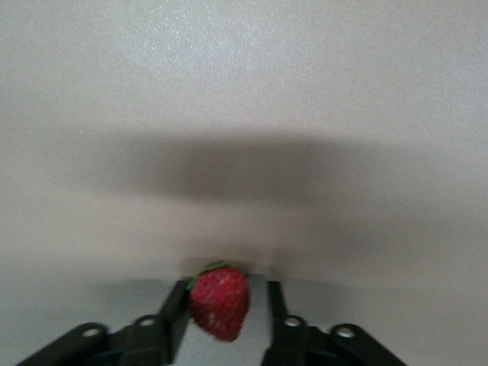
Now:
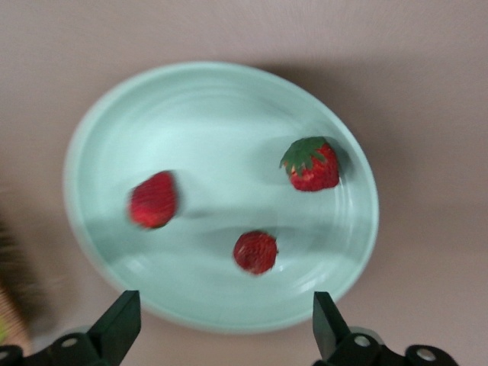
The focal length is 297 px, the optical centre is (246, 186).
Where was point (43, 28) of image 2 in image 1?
out of view
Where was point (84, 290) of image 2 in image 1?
out of view
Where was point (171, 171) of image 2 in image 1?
out of view
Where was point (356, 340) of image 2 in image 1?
on the gripper
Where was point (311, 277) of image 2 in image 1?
out of view
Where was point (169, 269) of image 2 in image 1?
out of view
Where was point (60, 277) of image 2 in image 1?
out of view
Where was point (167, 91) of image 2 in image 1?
out of view
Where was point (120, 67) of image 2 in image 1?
out of view
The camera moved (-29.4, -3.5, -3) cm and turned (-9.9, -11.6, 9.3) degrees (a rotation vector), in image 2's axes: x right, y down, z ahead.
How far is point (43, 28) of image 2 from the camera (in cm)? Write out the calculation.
Match in image 1: out of view, so can't triangulate
Depth by eye ≈ 17.0 cm
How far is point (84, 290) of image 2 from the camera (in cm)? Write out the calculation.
Match in image 1: out of view, so can't triangulate
Depth by eye ≈ 26.7 cm
